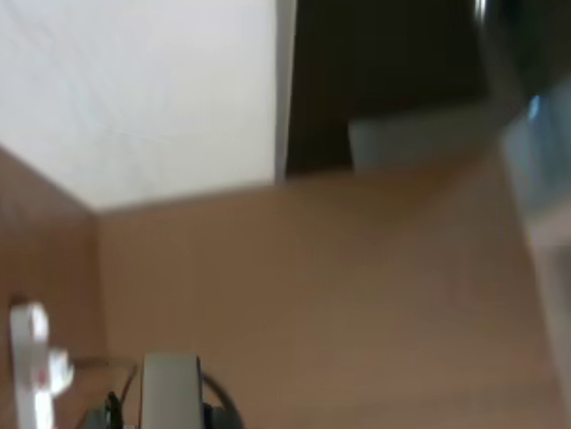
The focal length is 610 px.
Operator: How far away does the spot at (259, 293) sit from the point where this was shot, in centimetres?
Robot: Looks like 114.9 centimetres.
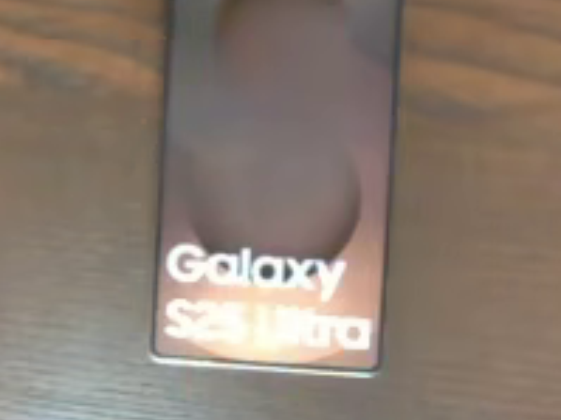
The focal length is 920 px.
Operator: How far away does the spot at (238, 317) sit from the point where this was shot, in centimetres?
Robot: Looks like 30.9 centimetres.
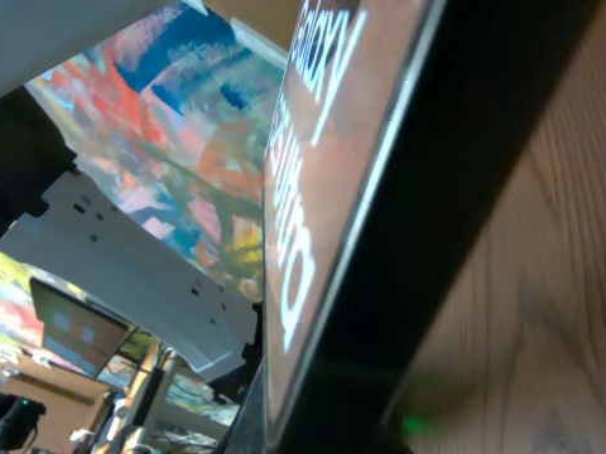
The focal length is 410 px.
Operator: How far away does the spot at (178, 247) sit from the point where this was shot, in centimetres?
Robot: Looks like 138.8 centimetres.
